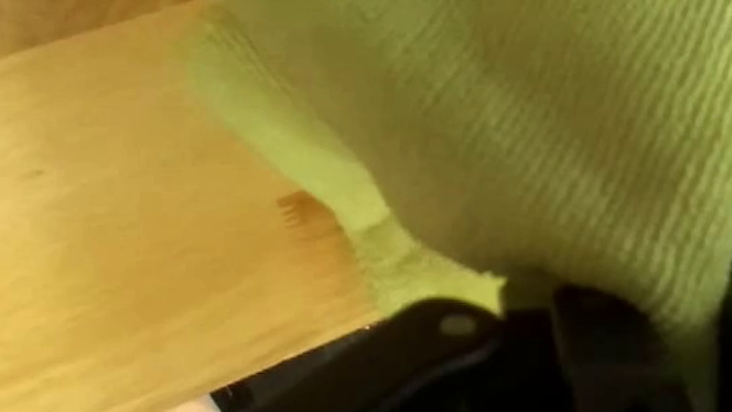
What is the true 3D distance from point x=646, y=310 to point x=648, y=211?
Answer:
0.5 inches
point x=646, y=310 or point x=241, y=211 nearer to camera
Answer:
point x=646, y=310
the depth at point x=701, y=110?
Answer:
5.1 inches
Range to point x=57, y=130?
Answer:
11.4 inches
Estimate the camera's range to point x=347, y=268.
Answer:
14.2 inches
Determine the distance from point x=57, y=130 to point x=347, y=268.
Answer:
4.6 inches
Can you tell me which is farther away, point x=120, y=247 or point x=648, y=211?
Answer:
point x=120, y=247
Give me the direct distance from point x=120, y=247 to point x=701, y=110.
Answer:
8.9 inches
